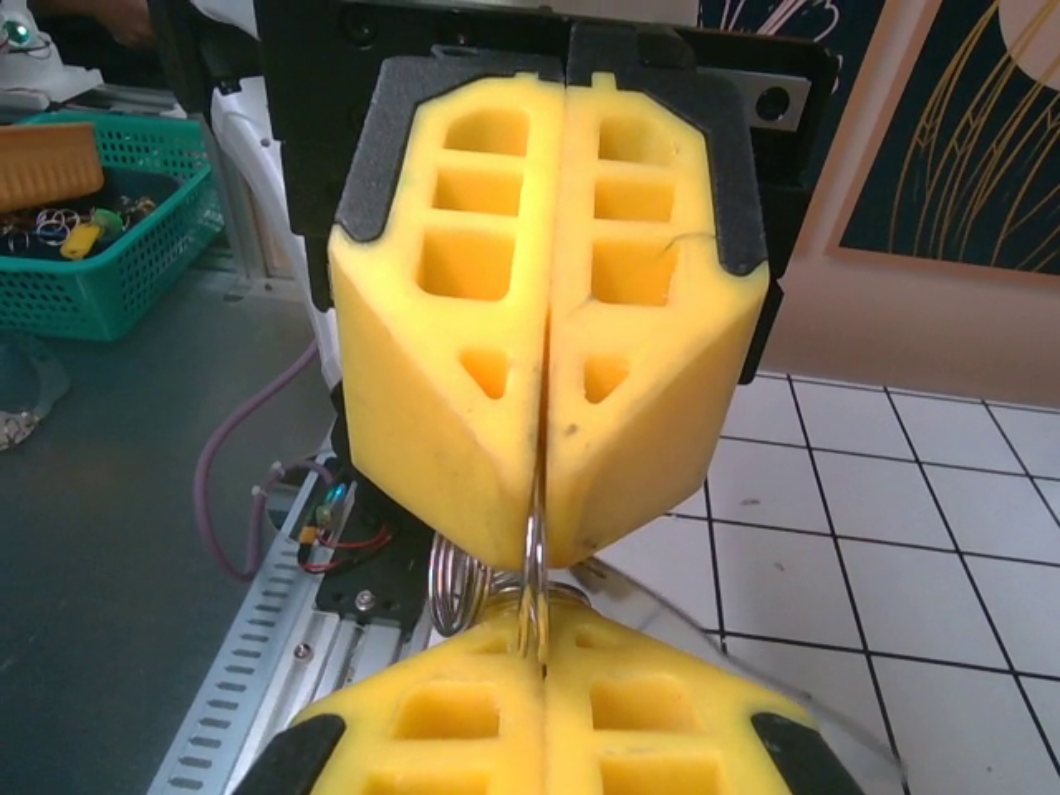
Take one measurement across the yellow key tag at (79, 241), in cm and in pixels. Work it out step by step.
Real size ≈ 3.7 cm
Edge pixels: (69, 257), (91, 224)
Size in the image = √((91 - 69)² + (257 - 224)²) = 40 px
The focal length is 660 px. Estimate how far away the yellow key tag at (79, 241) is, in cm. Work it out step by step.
Distance = focal length × real size / size in the image = 660 × 3.7 / 40 = 61.0 cm
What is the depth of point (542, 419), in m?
0.065
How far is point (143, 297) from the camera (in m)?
0.651
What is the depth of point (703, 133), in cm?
8.9
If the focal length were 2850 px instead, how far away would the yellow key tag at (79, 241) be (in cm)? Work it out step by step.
Distance = focal length × real size / size in the image = 2850 × 3.7 / 40 = 263.6 cm
